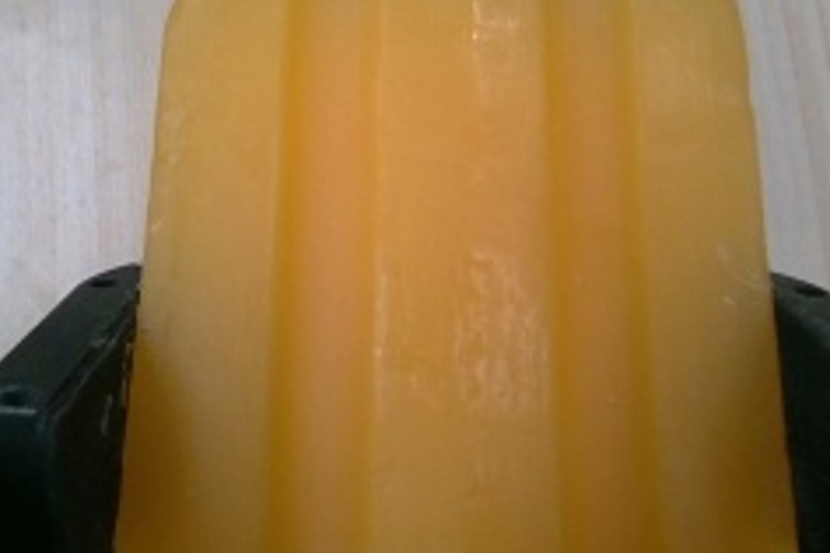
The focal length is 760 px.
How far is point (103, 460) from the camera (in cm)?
7.3
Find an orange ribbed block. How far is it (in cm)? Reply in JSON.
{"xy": [457, 446], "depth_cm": 7.4}
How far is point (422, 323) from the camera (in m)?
0.077
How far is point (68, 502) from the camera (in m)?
0.066
